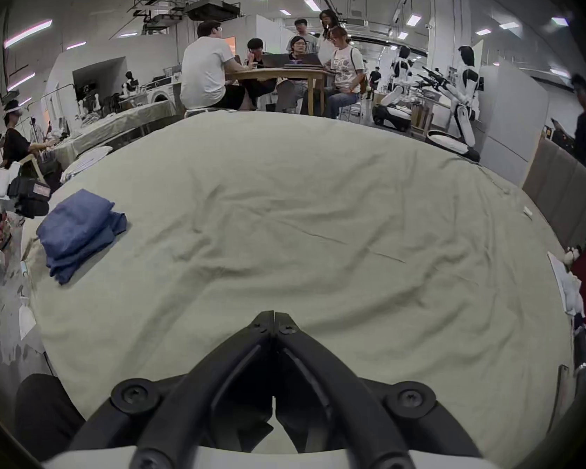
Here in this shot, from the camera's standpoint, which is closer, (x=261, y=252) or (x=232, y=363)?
(x=232, y=363)

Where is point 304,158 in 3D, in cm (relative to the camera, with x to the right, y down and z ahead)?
(3.0, -18.5, 46.1)

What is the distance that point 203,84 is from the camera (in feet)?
3.85

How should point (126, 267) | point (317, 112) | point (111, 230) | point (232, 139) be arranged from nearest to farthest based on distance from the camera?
1. point (126, 267)
2. point (111, 230)
3. point (232, 139)
4. point (317, 112)

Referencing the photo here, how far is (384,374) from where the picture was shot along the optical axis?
144mm

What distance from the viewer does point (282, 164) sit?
0.43m

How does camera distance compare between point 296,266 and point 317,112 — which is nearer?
point 296,266

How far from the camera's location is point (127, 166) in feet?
1.50

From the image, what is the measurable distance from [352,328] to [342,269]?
7.3 centimetres

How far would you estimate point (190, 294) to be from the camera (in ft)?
0.64

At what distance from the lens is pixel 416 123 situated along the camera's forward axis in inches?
121.34

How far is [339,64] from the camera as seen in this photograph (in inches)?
61.32

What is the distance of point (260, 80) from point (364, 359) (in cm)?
283.4

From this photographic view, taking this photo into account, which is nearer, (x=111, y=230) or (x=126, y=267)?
(x=126, y=267)

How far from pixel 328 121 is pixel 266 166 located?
22.77 inches

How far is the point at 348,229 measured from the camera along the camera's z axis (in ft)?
0.92

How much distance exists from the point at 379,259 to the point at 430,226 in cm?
14.4

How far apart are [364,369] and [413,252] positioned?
178mm

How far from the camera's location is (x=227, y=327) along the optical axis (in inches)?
6.84

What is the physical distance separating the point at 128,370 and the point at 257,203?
0.29 metres

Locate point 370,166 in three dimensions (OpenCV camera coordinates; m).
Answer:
(0.190, -0.162, 0.446)

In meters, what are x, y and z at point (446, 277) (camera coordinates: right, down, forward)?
(0.213, 0.061, 0.222)

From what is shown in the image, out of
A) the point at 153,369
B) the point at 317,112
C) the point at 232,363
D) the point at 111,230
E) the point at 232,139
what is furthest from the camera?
the point at 317,112
